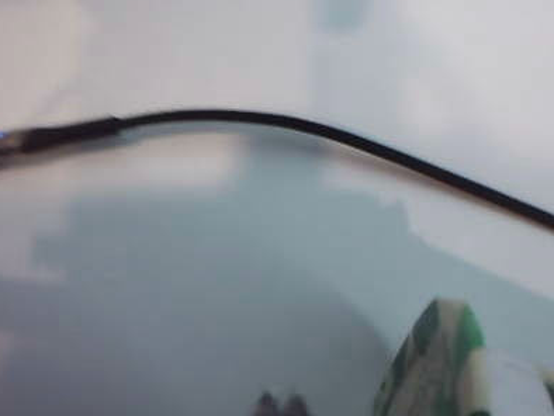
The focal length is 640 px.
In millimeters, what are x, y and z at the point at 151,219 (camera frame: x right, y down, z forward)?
(-35, 3, 185)

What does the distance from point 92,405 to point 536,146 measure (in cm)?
13.8

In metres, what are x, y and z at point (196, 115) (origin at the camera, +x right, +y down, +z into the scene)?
(-0.023, -0.026, 0.182)

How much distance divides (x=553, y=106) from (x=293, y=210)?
0.077m

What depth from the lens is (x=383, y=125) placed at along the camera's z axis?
6.89 inches

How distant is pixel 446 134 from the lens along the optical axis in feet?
0.562

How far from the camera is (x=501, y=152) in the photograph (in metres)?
0.168

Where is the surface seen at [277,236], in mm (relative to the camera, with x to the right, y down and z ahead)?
(0, 8, 177)

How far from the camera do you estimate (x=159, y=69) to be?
190 mm

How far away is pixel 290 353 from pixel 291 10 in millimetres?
97

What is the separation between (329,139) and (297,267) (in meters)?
0.036

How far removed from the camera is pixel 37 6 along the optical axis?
200 millimetres

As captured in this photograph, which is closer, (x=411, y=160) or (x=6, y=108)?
(x=411, y=160)

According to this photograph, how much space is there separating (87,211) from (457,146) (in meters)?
0.106

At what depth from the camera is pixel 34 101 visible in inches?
7.71

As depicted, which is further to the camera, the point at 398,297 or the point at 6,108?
the point at 6,108

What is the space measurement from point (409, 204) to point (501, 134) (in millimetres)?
32

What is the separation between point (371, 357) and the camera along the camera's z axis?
0.169m

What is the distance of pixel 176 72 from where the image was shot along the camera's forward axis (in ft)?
0.619

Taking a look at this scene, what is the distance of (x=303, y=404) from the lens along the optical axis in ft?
0.561
